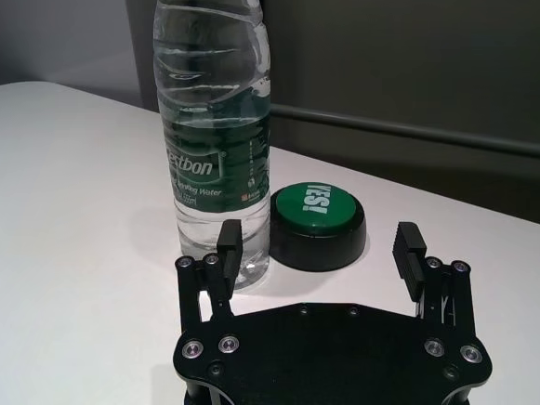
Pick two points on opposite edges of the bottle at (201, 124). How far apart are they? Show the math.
Real span ≈ 5.8 cm
Edge pixels: (164, 124), (268, 124)
Span in the image = 268 − 164 = 104 px
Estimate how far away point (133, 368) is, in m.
0.20
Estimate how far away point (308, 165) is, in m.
0.43
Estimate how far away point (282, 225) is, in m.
0.28
